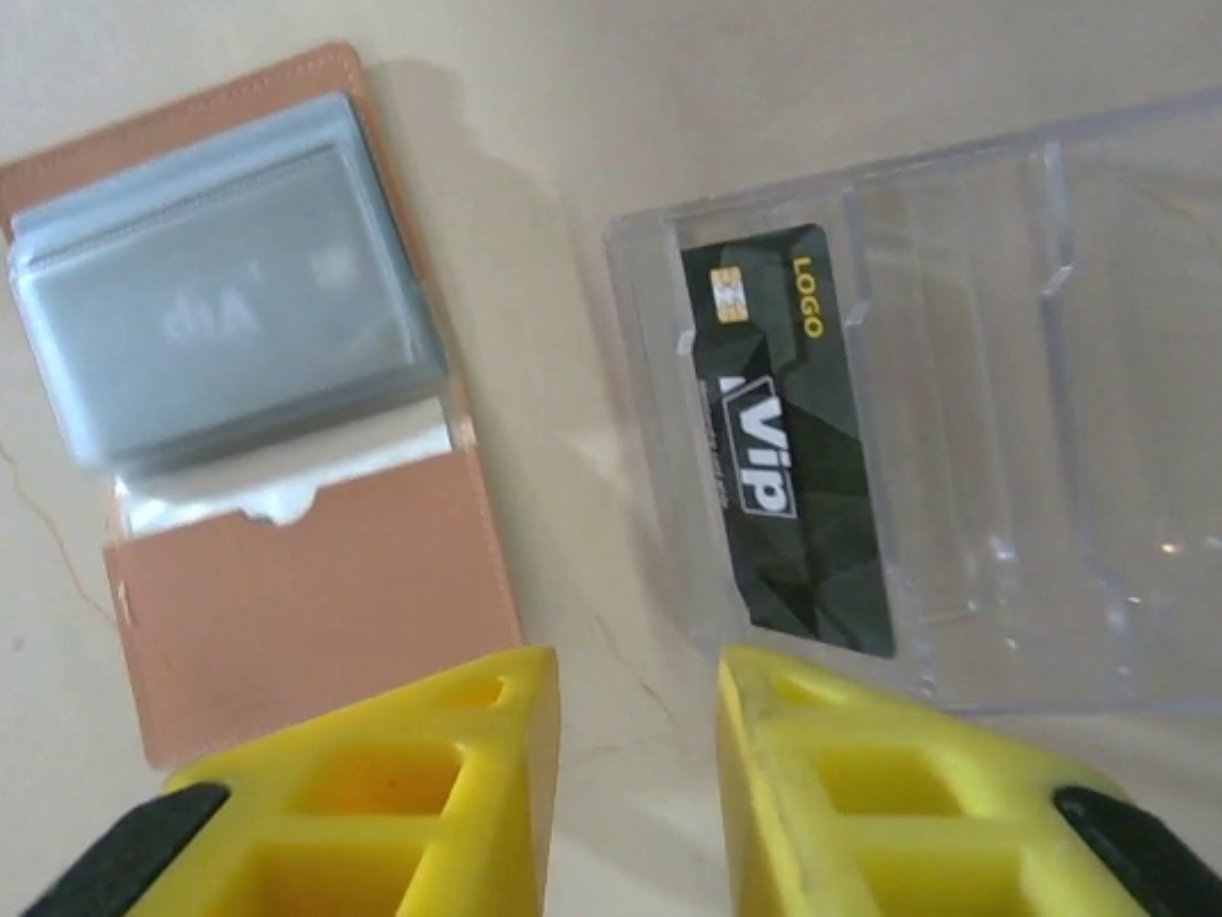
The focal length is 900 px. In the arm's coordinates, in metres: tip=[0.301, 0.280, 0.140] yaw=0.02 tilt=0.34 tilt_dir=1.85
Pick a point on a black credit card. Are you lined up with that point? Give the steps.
Black credit card: at (787, 439)
Where the gripper would land: (682, 440)
Offset right in the picture ≈ 0.021 m
Offset up in the picture ≈ 0.009 m
Picture right, in the arm's axes = (cos(yaw), sin(yaw)) = (cos(0.02), sin(0.02)) = (1.000, 0.020)
Picture up, in the arm's axes = (-sin(yaw), cos(yaw)) = (-0.020, 1.000)
Move = offset right * picture right + offset up * picture up = 0.021 * (1.000, 0.020) + 0.009 * (-0.020, 1.000) = (0.021, 0.009) m
Target = tip + move = (0.301, 0.280) + (0.021, 0.009) = (0.322, 0.289) m
Distance to move = sqrt(0.021^2 + 0.009^2) = 0.023 m
Lined up (within 0.02 m)? 0.023 >= 0.02, so no
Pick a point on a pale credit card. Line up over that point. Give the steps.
Pale credit card: at (233, 313)
Where the gripper would land: (682, 440)
Offset right in the picture ≈ -0.106 m
Offset up in the picture ≈ 0.029 m
Picture right, in the arm's axes = (cos(yaw), sin(yaw)) = (cos(0.02), sin(0.02)) = (1.000, 0.020)
Picture up, in the arm's axes = (-sin(yaw), cos(yaw)) = (-0.020, 1.000)
Move = offset right * picture right + offset up * picture up = -0.106 * (1.000, 0.020) + 0.029 * (-0.020, 1.000) = (-0.107, 0.027) m
Target = tip + move = (0.301, 0.280) + (-0.107, 0.027) = (0.194, 0.307) m
Distance to move = sqrt((-0.107)^2 + 0.027^2) = 0.110 m
Lined up before the move (within 0.02 m)? 0.110 >= 0.02, so no
